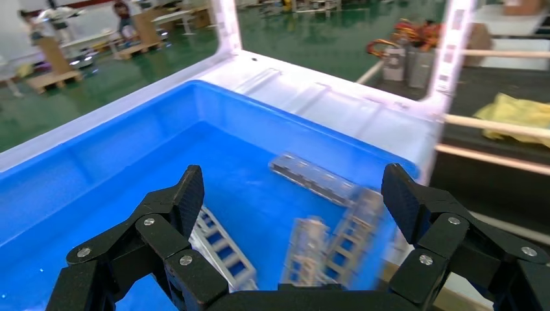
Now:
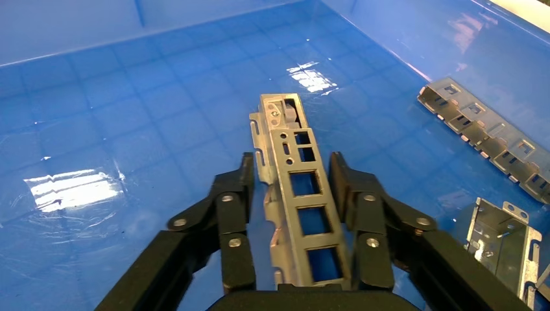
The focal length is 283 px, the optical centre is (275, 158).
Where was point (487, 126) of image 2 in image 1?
[306, 175]
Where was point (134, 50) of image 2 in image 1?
[89, 196]
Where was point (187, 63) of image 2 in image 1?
[126, 194]
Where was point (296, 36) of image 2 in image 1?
[192, 152]
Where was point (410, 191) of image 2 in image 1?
[273, 225]
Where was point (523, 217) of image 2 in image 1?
[320, 220]
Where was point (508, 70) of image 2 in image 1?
[306, 142]
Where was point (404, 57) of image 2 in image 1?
[261, 144]
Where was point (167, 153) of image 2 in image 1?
hidden
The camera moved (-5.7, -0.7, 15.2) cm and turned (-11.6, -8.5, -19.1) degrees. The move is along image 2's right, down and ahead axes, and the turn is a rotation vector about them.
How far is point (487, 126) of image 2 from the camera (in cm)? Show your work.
Same point in image 1: (306, 175)
Lens distortion: small
With the camera's turn undone = (306, 175) rotated by (11.6, 8.5, 19.1) degrees = (351, 135)
Shift in x = 351 − 487 = -136 px
Pixels from centre = 351 − 275 = 76 px
Depth = (focal length × move right − pixels from centre × move ahead) / shift = (283 × (-5.7) − 76 × 15.2) / (-136) = (-1613.1 − 1155.2) / (-136) = -2768.3 / (-136) = 20.4 cm
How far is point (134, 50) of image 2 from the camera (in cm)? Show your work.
Same point in image 1: (89, 196)
Lens distortion: small
With the camera's turn undone = (89, 196) rotated by (11.6, 8.5, 19.1) degrees = (149, 87)
Shift in y = 87 − 50 = 37 px
Pixels from centre = 87 − 158 = -71 px
Depth = (focal length × move down − pixels from centre × move ahead) / shift = (283 × (-0.7) − (-71) × 15.2) / 37 = (-198.1 − (-1079.2)) / 37 = 881.1 / 37 = 23.8 cm
